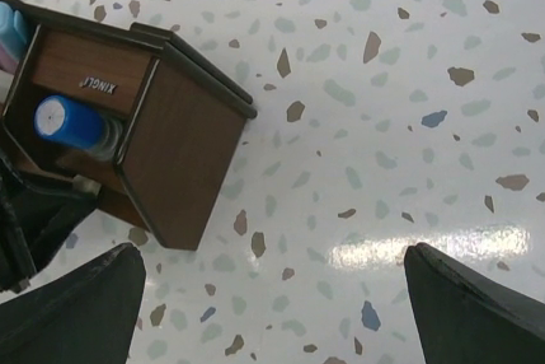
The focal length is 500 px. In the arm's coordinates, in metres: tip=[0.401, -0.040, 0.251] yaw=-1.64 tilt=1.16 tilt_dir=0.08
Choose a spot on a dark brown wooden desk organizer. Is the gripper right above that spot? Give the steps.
Dark brown wooden desk organizer: at (183, 113)
Where the gripper would land: (379, 296)
Offset right in the image: about -0.111 m
Offset up in the image: about 0.119 m
Image right, in the arm's axes = (cos(yaw), sin(yaw)) = (cos(-1.64), sin(-1.64)) = (-0.069, -0.998)
Image up, in the arm's axes = (-sin(yaw), cos(yaw)) = (0.998, -0.069)
Move = offset right * image right + offset up * image up = -0.111 * (-0.069, -0.998) + 0.119 * (0.998, -0.069) = (0.126, 0.103) m
Goal = tip + move = (0.401, -0.040) + (0.126, 0.103) = (0.527, 0.063) m
Length of the move = sqrt(0.126^2 + 0.103^2) = 0.163 m
Lined up (within 0.02 m)? 0.163 >= 0.02, so no
